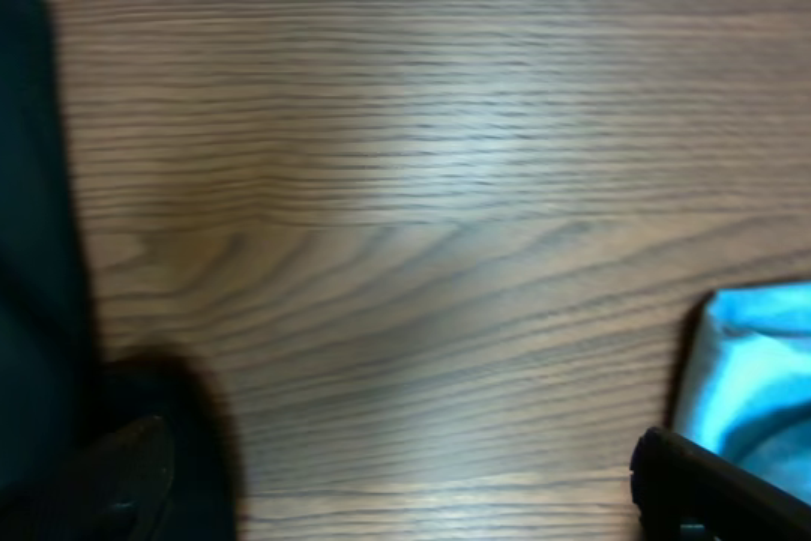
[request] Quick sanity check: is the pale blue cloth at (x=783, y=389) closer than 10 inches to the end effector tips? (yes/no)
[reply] Yes.
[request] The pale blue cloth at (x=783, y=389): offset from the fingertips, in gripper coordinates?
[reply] Right 6.2 inches / down 2.4 inches / forward 3.5 inches.
